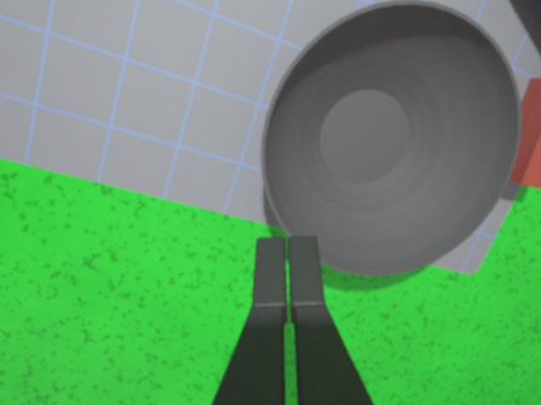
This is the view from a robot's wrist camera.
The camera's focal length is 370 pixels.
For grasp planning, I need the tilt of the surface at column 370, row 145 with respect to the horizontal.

Approx. 0 deg

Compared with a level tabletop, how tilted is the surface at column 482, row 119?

Approx. 52 deg

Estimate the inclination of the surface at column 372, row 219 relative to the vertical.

Approx. 47 deg

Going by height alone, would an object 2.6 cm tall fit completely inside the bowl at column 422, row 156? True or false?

True

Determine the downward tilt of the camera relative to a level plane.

Approx. 69 deg

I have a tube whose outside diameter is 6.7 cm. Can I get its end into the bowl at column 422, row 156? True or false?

True

